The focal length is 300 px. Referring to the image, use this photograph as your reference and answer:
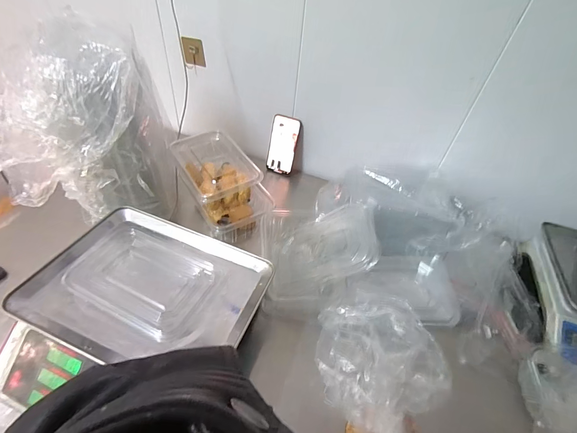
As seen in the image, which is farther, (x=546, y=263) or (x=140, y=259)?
(x=546, y=263)

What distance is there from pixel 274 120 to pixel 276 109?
1.16 inches

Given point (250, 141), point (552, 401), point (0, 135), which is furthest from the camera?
point (250, 141)

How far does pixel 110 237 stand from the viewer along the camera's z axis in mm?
519

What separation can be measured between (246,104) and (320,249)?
47.9 centimetres

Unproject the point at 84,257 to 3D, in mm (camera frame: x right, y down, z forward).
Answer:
(-333, 67, 486)

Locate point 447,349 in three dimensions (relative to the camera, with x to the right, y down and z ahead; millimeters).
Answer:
(309, 258, 580)

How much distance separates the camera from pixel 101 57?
0.41 meters

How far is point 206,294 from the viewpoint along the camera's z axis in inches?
18.50

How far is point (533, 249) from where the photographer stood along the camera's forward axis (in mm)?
670

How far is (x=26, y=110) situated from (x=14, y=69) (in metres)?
0.06

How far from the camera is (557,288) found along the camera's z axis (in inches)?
22.97

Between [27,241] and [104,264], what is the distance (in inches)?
12.20

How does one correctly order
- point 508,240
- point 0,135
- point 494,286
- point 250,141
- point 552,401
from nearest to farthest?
1. point 552,401
2. point 0,135
3. point 494,286
4. point 508,240
5. point 250,141

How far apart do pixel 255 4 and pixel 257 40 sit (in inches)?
2.84

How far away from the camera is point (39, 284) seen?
444 millimetres

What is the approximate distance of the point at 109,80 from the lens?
1.320ft

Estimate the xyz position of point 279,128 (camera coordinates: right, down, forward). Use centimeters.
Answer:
(-2.6, -24.7, 83.4)

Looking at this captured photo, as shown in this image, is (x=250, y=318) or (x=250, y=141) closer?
(x=250, y=318)

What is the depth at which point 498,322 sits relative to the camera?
553 millimetres

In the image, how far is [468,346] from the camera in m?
0.56

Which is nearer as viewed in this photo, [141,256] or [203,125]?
[141,256]

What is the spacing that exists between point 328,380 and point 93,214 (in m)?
0.56
